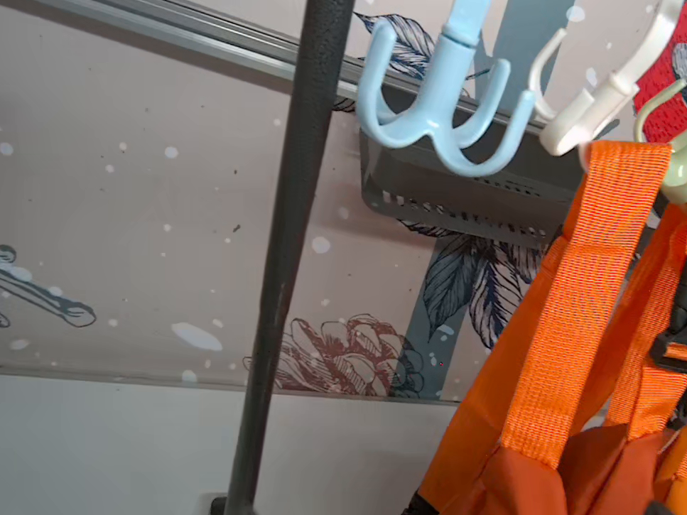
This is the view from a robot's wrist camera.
<question>Pixel 614,483 is how far from the camera?</question>
<answer>25.5cm</answer>
<question>If I drew a straight line from pixel 521,513 to pixel 192,188, how long would it be?</question>
<answer>47.5cm</answer>
<question>Pixel 630,368 — depth?</question>
<answer>25.2cm</answer>
